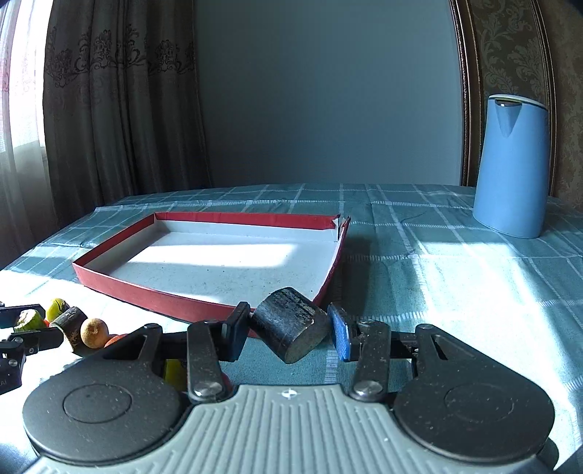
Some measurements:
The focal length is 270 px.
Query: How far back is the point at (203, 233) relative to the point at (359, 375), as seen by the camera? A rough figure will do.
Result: 35 centimetres
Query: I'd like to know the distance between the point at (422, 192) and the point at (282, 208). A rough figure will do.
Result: 32 centimetres
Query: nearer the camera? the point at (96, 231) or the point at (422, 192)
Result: the point at (96, 231)
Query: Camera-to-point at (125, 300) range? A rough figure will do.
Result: 26 centimetres
